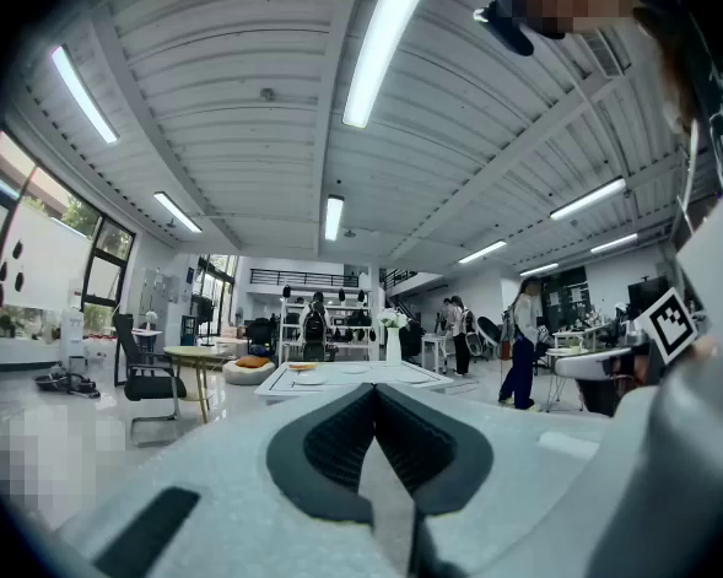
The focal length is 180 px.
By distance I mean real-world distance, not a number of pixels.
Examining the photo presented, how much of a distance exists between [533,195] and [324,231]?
12.545 feet

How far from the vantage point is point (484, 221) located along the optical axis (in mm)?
2960

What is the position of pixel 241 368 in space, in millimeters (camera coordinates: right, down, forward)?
(-2051, 1338, 2713)

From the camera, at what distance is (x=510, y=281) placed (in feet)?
15.956

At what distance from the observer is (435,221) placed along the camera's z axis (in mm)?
2996

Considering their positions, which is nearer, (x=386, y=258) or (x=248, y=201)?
(x=248, y=201)

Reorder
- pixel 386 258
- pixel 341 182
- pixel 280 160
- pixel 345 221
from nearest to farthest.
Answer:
1. pixel 280 160
2. pixel 341 182
3. pixel 345 221
4. pixel 386 258

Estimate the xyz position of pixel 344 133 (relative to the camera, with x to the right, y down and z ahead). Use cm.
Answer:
(-19.9, -162.6, 160.4)

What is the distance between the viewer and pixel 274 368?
315.3 centimetres

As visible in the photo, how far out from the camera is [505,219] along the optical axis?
9.118ft

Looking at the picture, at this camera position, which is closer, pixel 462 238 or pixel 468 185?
pixel 468 185

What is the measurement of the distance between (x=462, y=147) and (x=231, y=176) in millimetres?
2935

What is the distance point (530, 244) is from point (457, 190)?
3110mm

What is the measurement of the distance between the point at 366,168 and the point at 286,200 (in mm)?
1370

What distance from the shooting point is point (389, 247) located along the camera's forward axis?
14.462 feet

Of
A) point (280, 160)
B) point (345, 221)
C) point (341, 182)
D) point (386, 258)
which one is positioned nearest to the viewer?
point (280, 160)

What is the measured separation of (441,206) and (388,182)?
1.024 metres

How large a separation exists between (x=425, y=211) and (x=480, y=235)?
1.554 meters

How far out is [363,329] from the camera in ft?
13.260

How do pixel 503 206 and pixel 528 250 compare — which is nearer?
pixel 503 206

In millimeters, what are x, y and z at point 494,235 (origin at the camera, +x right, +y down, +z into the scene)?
(2835, -1184, 3360)

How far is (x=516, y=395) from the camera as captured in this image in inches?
60.39

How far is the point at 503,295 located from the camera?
4.703 meters
